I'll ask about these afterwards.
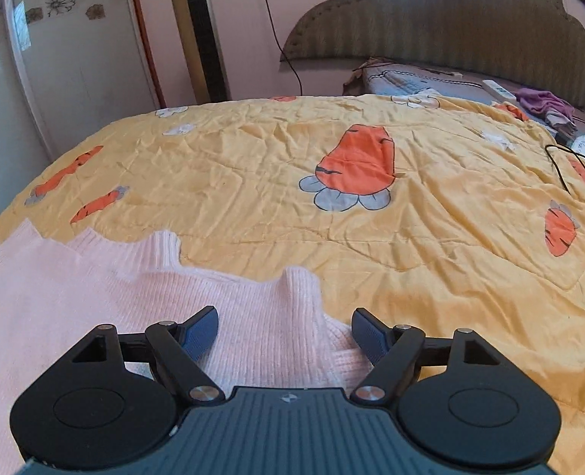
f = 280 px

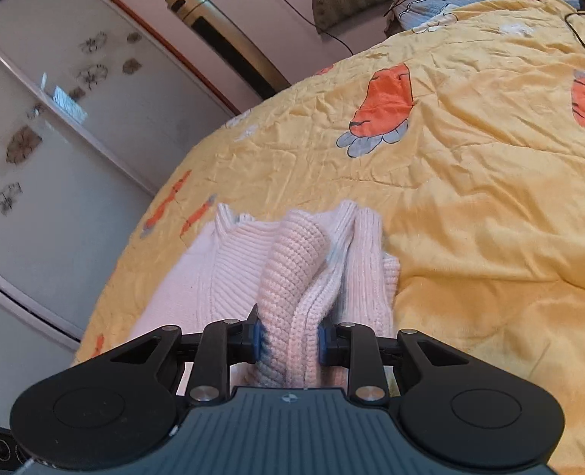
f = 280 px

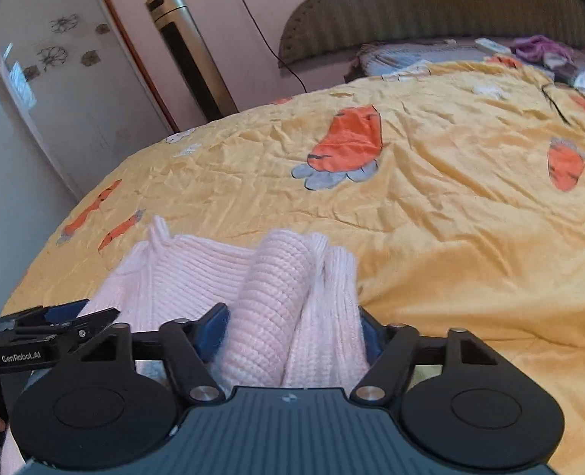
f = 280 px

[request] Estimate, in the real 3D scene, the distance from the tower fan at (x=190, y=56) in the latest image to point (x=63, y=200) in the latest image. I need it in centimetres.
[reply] 74.2 centimeters
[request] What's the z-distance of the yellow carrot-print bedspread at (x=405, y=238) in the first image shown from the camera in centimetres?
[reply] 21.9 centimeters
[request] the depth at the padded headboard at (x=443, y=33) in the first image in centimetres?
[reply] 86.5 centimeters
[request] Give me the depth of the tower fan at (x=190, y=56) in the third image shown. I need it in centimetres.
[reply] 79.0 centimeters
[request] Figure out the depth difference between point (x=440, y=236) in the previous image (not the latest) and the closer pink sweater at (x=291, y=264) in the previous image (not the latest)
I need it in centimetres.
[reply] 4.5 centimeters
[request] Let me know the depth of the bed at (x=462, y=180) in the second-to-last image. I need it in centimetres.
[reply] 17.3 centimeters
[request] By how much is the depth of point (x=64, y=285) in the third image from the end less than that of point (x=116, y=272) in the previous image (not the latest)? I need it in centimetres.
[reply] 45.2 centimeters
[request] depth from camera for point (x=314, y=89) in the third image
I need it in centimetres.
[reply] 122.5 centimeters
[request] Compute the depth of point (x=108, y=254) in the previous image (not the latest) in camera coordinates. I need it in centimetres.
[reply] 97.0 centimeters
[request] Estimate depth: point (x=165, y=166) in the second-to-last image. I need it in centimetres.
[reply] 121.0 centimeters
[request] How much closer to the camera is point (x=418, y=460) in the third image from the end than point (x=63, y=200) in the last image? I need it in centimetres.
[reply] 82.1 centimeters
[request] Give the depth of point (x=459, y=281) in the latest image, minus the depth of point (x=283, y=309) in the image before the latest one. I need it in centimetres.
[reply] 2.8 centimeters
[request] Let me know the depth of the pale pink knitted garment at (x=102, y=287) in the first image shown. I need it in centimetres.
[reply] 20.0 centimeters
